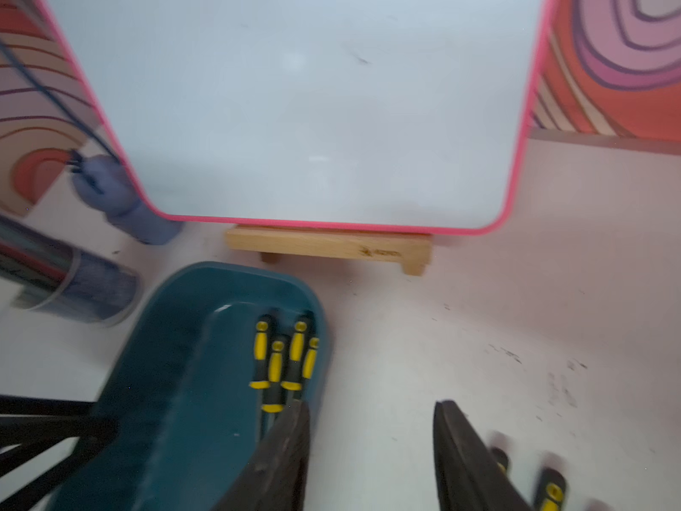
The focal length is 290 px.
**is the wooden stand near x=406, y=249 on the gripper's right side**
Yes

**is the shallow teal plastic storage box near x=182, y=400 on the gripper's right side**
No

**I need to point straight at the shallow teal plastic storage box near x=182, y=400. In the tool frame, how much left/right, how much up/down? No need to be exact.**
Left: 18 centimeters / down: 14 centimeters

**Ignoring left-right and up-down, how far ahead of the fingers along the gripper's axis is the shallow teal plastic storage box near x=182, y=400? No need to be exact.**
Approx. 12 centimeters

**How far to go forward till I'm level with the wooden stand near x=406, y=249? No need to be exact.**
Approx. 15 centimeters

